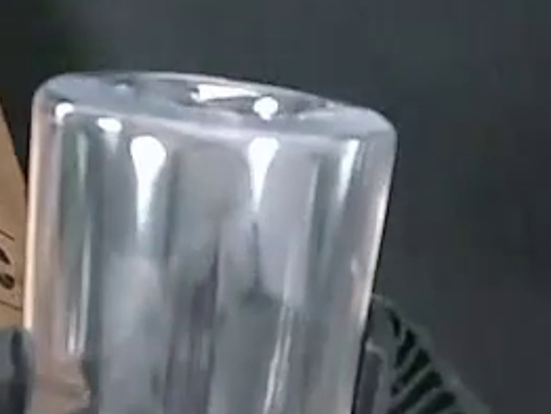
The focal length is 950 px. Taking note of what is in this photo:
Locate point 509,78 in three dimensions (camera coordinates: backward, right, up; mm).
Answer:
(-228, 55, 30)

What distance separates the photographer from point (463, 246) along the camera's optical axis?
0.720ft

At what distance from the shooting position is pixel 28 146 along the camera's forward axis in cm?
26.9

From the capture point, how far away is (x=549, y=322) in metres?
0.208

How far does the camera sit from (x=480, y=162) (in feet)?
0.735

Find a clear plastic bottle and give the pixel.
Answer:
(202, 330)

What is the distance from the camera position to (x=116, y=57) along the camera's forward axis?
26.7 centimetres

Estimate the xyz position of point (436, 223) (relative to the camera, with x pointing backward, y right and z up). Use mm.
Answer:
(-223, 37, -4)

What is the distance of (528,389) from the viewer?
0.675 feet

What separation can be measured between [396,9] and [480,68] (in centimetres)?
2.8

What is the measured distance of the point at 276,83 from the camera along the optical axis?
0.247m

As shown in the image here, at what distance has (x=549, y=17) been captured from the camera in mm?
229
